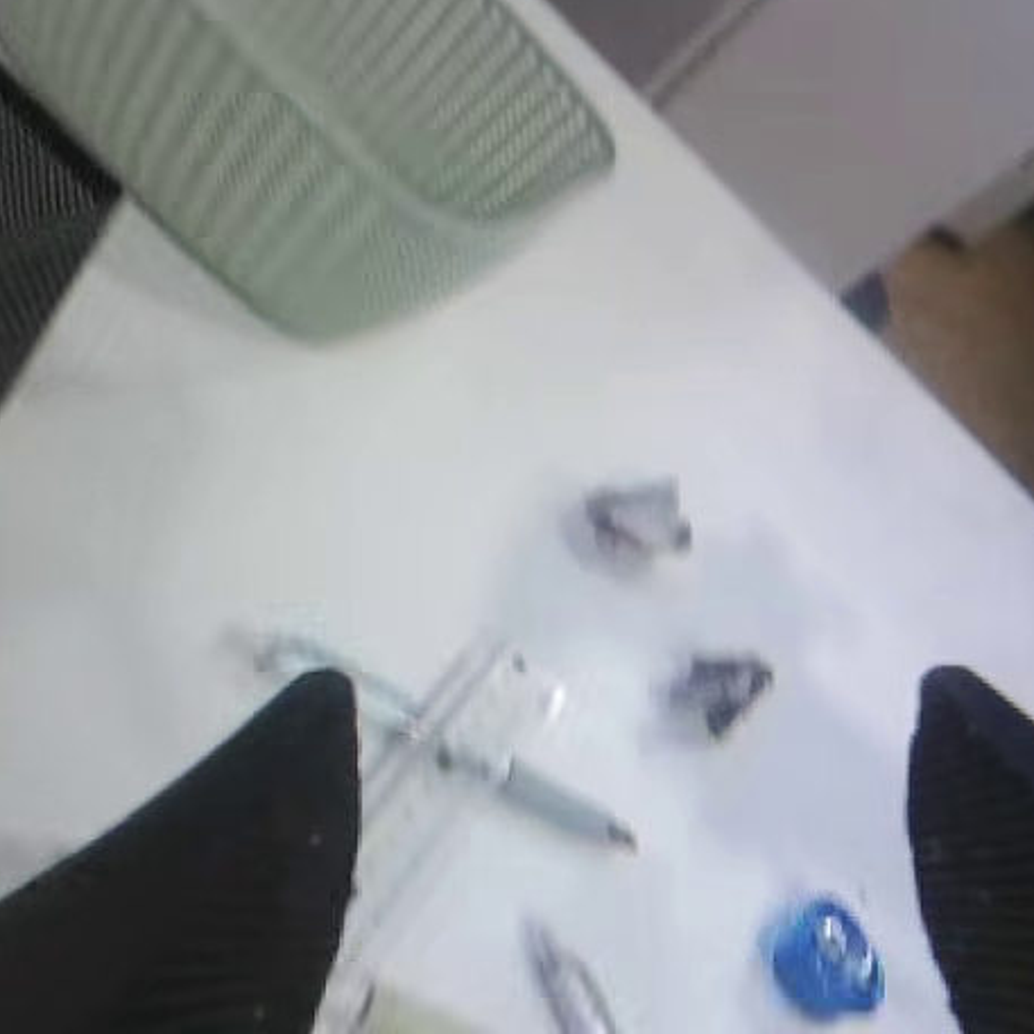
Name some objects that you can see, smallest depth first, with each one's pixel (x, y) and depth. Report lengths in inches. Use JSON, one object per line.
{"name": "gray pen", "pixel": [383, 702], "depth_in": 13.3}
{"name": "blue round object", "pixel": [824, 962], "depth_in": 14.9}

